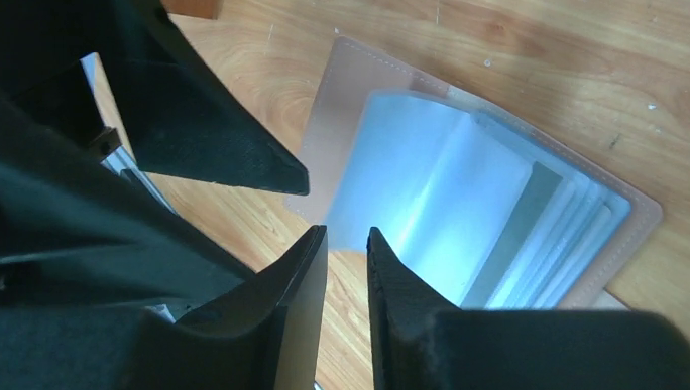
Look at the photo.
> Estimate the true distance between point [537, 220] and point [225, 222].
They're about 28.1 cm apart.
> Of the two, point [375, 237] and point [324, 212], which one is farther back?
Point [324, 212] is farther.
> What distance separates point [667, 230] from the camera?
Point [667, 230] sits about 15.4 cm away.
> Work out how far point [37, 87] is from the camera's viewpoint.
It's 13.8 cm away.
